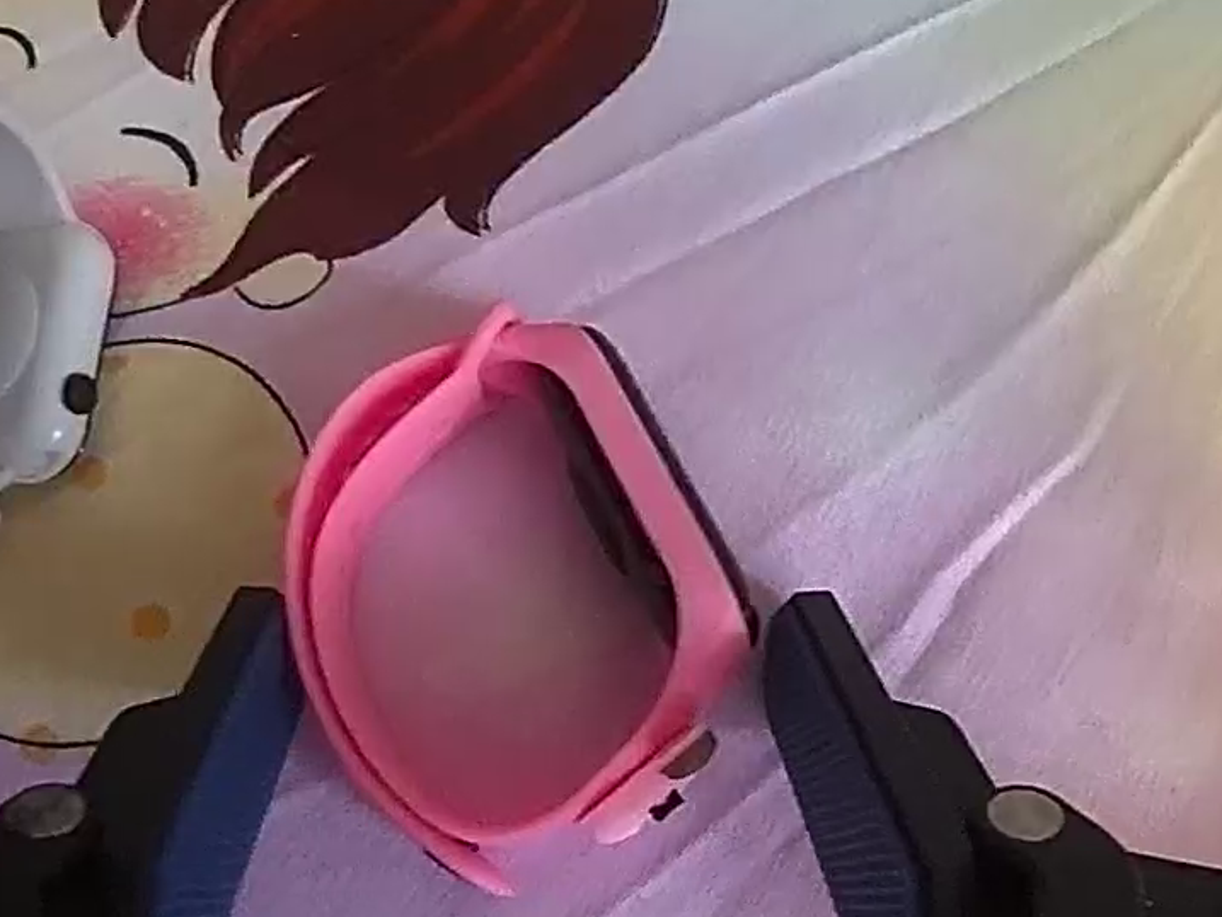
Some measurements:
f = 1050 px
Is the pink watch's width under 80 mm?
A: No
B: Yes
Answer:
B
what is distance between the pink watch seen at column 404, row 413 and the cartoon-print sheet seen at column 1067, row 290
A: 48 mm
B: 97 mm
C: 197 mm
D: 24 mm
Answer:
B
